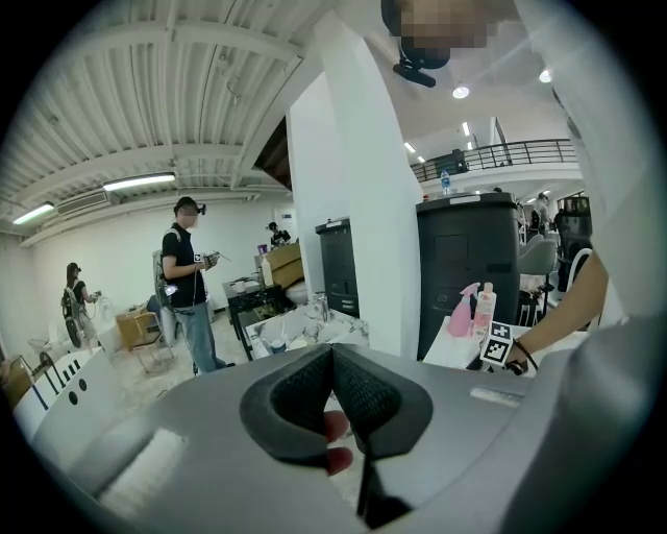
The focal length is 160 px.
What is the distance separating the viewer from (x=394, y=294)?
0.574 meters

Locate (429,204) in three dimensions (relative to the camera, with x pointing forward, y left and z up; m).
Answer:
(0.615, -0.434, 0.275)

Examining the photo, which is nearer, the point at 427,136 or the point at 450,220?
the point at 450,220

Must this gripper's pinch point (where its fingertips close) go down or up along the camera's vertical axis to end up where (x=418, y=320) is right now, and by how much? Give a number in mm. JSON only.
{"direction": "down", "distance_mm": 226}

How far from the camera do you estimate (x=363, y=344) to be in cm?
68.3

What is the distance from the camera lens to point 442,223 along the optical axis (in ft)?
2.063

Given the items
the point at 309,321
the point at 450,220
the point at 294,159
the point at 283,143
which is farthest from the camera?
the point at 283,143

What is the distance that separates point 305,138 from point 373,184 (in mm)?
1242

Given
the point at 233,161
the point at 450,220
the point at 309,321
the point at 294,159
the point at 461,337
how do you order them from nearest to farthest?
the point at 461,337 < the point at 450,220 < the point at 309,321 < the point at 294,159 < the point at 233,161

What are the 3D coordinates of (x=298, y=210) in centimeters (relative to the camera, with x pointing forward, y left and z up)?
(135.4, 31.0, 50.4)

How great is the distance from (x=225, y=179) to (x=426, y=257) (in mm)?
3638

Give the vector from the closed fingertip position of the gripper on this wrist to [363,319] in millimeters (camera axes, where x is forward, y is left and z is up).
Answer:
(614, -137, -204)

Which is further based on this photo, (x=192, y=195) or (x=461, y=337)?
(x=192, y=195)

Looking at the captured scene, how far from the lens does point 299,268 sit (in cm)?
183.8

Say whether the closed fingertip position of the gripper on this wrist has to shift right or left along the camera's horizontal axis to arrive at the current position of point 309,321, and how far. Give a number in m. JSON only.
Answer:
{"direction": "left", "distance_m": 0.154}

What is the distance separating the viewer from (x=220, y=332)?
230.0 cm

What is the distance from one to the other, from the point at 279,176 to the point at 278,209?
57.61 inches

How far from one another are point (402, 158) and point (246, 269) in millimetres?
3788

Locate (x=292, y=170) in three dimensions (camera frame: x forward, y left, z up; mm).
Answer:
(1318, 380, 896)

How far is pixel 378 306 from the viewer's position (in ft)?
2.099

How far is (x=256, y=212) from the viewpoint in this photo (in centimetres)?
357.2

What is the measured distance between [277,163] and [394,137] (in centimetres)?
240.0

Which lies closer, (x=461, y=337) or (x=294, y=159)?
(x=461, y=337)

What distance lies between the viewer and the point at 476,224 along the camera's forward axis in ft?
1.726

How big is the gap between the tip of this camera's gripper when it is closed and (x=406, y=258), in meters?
0.561

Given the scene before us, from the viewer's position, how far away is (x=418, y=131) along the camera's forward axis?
161.43 inches

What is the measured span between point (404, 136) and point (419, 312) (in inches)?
259.88
